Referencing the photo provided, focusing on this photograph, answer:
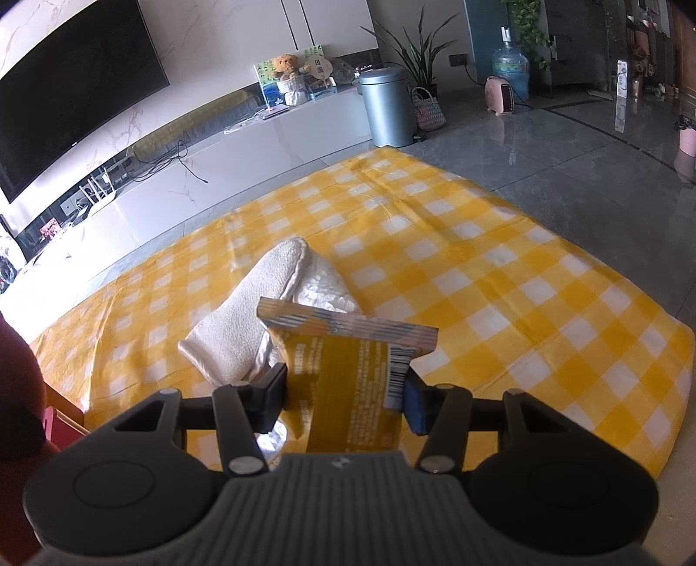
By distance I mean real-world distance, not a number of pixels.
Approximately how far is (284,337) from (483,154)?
1429 mm

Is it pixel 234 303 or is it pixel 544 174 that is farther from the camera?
pixel 544 174

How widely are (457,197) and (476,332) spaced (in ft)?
0.652

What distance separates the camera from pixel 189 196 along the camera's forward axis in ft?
4.609

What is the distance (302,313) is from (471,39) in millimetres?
2408

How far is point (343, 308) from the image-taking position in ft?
0.734

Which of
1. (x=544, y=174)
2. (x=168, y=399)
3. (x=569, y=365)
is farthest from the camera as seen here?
(x=544, y=174)

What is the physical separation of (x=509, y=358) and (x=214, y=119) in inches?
69.62

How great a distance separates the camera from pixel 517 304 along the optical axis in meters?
0.245

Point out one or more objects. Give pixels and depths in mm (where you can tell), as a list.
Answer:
- yellow packet [343, 383]: 112 mm
- mitt [257, 314]

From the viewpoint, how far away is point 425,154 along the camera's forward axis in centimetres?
133.8

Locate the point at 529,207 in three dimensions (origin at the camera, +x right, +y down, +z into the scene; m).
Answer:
(0.618, -0.284, 0.929)

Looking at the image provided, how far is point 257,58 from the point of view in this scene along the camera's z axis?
1307 mm

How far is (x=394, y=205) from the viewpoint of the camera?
0.382 m

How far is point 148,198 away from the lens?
1317 millimetres

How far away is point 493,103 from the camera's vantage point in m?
1.566

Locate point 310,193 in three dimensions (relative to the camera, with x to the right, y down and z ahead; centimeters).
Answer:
(-4.8, -14.5, 46.0)

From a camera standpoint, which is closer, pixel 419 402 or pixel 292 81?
pixel 419 402
